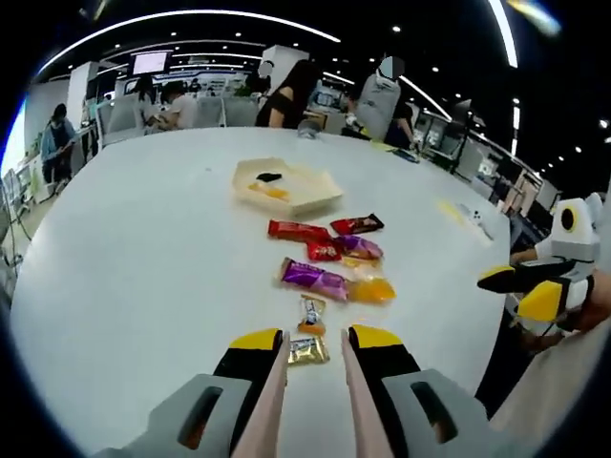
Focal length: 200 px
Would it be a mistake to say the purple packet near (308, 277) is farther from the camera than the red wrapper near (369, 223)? yes
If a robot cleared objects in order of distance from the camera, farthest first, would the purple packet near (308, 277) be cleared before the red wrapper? no
